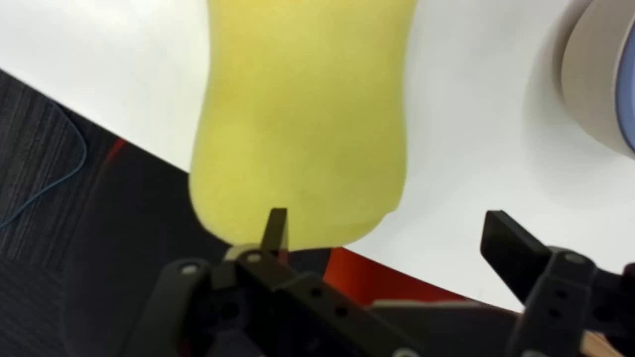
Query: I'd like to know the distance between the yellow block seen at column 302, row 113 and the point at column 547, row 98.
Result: 23.9 centimeters
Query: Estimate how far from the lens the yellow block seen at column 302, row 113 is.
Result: 18.2 centimeters
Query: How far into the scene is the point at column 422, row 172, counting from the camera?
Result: 30.2 centimeters
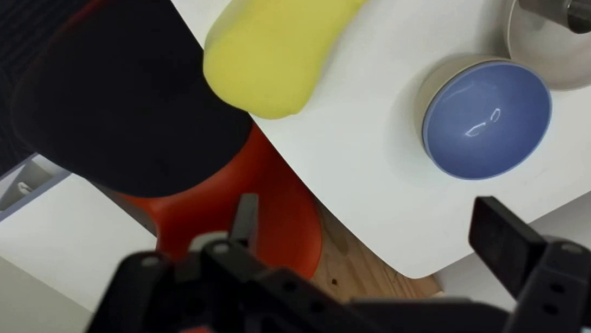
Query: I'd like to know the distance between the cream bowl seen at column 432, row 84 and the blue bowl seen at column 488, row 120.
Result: 10.3 centimeters
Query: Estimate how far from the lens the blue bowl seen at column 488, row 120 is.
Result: 53.0 centimeters
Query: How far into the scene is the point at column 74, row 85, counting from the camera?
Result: 76.4 centimeters
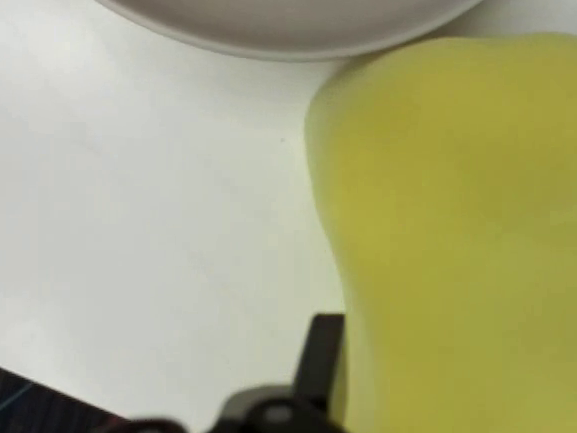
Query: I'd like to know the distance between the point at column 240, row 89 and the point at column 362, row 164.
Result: 8.3 centimeters
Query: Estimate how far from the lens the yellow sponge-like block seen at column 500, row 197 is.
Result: 23.7 centimeters
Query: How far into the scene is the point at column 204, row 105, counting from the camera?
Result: 29.8 centimeters
